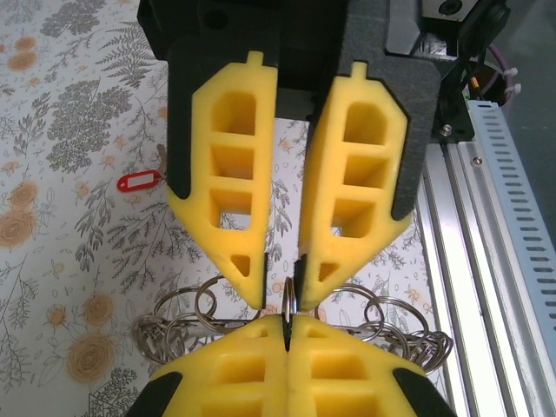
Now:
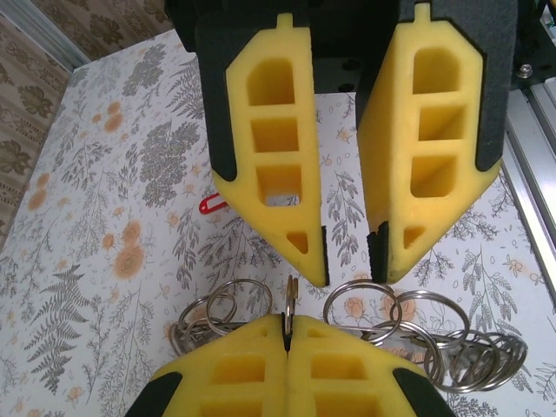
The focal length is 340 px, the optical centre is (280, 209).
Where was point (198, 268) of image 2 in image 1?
[104, 249]
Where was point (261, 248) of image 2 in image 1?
[182, 240]
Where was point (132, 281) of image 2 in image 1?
[14, 251]
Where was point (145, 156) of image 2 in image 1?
[59, 111]
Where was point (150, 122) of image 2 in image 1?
[73, 74]
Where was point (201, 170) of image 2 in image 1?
[127, 144]
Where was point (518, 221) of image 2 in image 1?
[421, 256]
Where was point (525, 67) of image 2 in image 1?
[446, 127]
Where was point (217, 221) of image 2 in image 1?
[136, 202]
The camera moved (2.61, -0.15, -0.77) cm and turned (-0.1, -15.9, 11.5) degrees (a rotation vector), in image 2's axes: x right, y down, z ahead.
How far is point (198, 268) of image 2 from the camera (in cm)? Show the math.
Same point in image 1: (104, 249)
Lens distortion: small
Without the rotation = (104, 249) rotated by (0.1, 15.9, -11.5) degrees = (220, 267)
Disparity in x = 220 - 198 = 22 px
Pixels from centre = 220 - 280 = -60 px
Depth = (focal length * move right - pixels from centre * move ahead) / disparity = (340 * 2.61 - (-60) * (-0.77)) / 22 = (887.4 - 46.2) / 22 = 841.2 / 22 = 38.2 cm
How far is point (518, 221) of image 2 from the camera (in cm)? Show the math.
Same point in image 1: (421, 256)
Lens distortion: small
Without the rotation = (421, 256) rotated by (0.1, 15.9, -11.5) degrees = (557, 219)
Disparity in x = 557 - 518 = 39 px
Pixels from centre = 557 - 280 = 277 px
Depth = (focal length * move right - pixels from centre * move ahead) / disparity = (340 * 2.61 - 277 * (-0.77)) / 39 = (887.4 - (-213.29)) / 39 = 1100.69 / 39 = 28.2 cm
